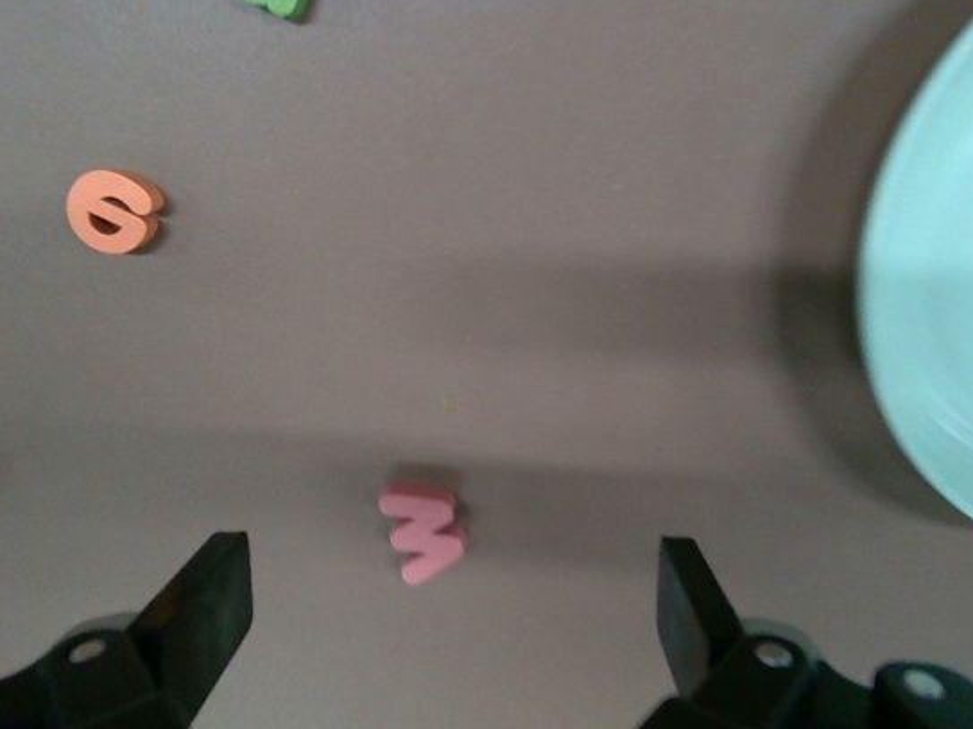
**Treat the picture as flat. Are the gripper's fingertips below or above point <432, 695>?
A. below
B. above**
B

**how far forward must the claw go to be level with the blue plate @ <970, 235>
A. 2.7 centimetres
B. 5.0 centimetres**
B

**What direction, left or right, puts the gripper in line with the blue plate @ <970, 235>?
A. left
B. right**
B

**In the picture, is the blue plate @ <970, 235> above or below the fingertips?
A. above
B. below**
A

